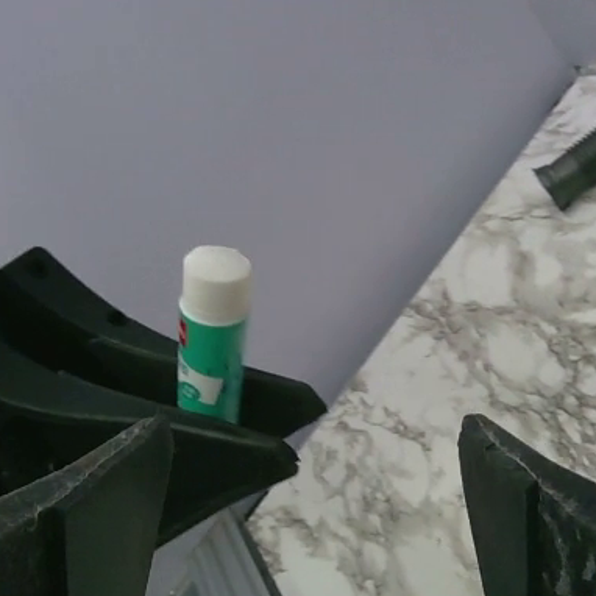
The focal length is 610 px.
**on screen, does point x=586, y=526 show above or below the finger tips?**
below

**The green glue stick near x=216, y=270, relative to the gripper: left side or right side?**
left

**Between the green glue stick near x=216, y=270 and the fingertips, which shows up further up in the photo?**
the green glue stick near x=216, y=270

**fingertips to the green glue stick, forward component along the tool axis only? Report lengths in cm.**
roughly 3.6 cm

